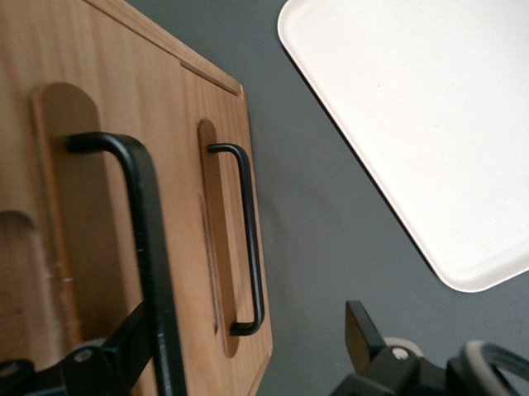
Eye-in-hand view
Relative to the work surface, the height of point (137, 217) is 295 mm.
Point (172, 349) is 291 mm above the work surface.
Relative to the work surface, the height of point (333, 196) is 0 mm.
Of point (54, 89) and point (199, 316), point (54, 89) is higher.
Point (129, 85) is 242 mm above the work surface.
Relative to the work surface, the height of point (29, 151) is 304 mm.
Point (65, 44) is 280 mm above the work surface.
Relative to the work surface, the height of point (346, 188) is 0 mm.
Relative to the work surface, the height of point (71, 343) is 303 mm.
